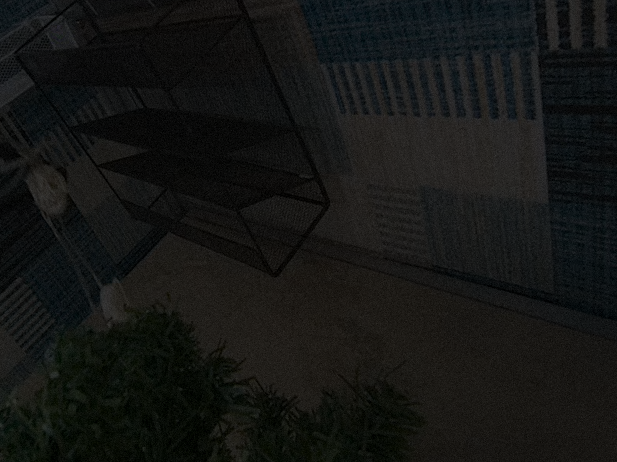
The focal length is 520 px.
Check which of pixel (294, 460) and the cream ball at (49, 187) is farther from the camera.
The cream ball at (49, 187)
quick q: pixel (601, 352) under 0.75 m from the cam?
Yes
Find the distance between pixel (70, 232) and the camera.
About 0.831 m
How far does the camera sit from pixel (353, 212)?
About 0.709 m
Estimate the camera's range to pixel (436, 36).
About 0.488 m
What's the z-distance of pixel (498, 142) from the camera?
About 0.528 m
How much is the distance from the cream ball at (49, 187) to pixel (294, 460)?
About 0.252 m
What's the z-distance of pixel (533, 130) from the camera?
About 0.502 m
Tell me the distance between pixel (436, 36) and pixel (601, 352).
About 0.310 m
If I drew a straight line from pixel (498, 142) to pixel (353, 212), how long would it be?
About 0.223 m
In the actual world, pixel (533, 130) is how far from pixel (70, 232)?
About 0.693 m
